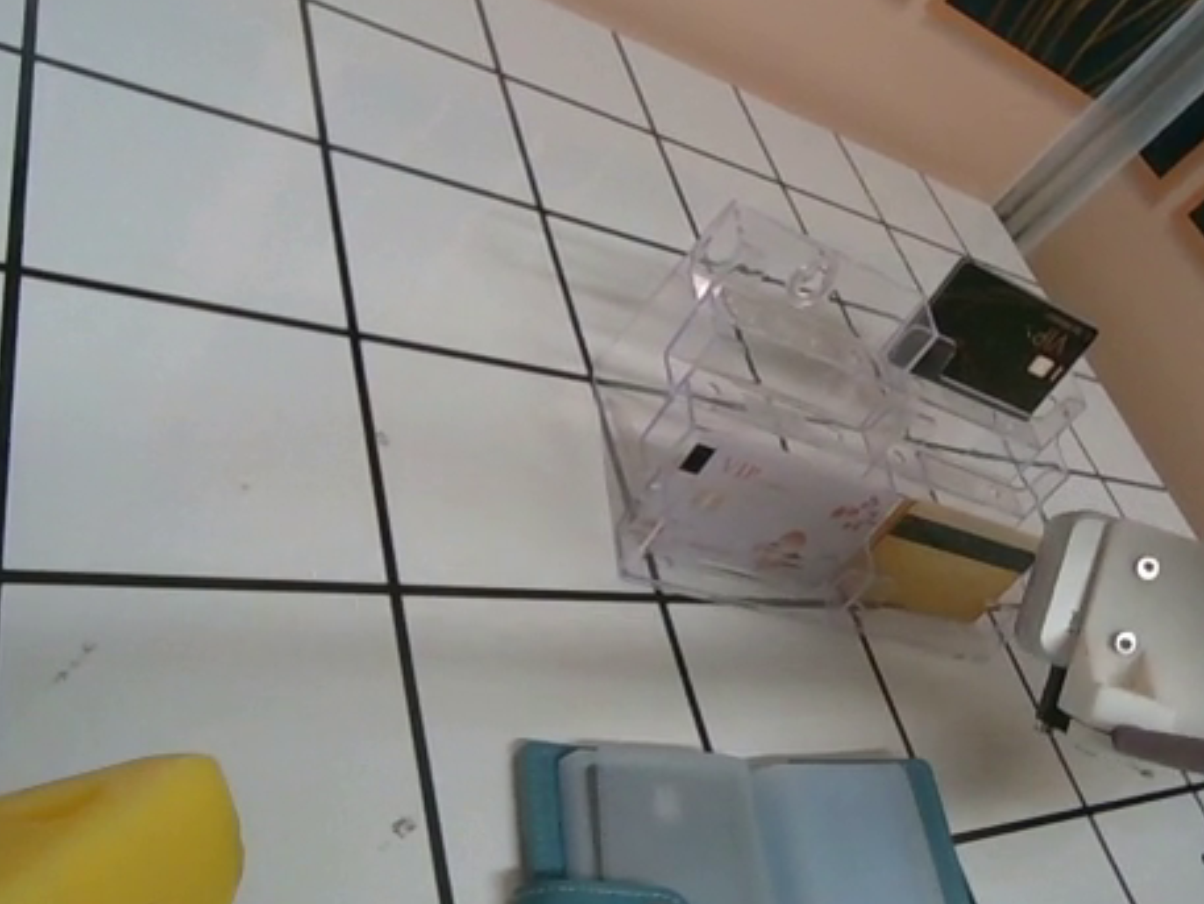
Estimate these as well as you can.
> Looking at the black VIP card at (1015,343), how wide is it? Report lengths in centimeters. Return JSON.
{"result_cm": 5.1}
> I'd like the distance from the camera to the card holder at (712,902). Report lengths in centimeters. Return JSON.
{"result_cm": 29.4}
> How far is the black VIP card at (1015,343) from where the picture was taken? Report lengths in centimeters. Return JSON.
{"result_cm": 45.1}
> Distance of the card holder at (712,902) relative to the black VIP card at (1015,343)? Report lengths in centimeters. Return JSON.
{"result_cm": 26.5}
